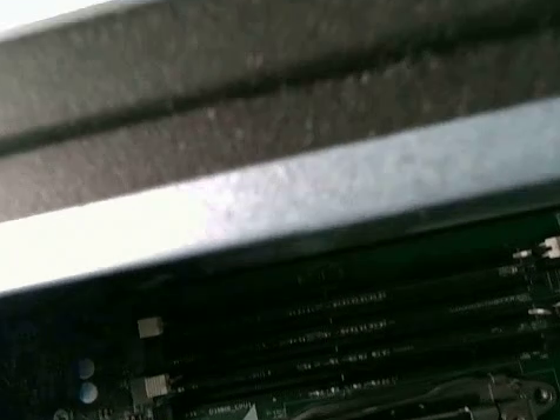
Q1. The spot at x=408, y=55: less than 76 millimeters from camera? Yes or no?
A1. Yes

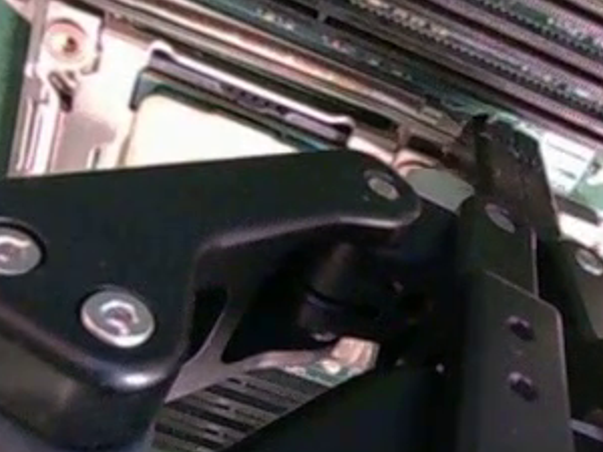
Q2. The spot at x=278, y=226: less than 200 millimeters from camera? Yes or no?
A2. Yes

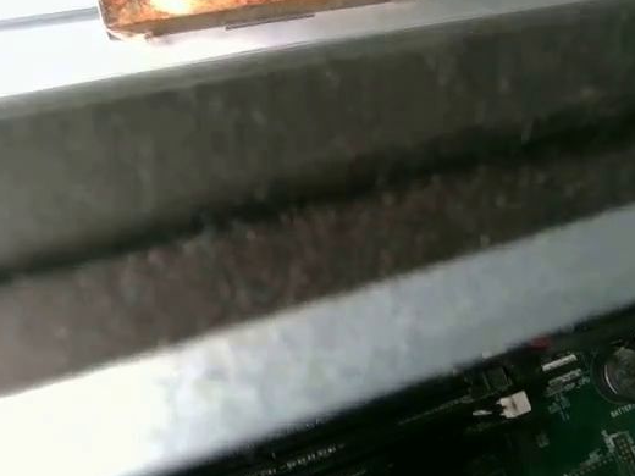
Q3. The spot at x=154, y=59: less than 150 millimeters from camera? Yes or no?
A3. No

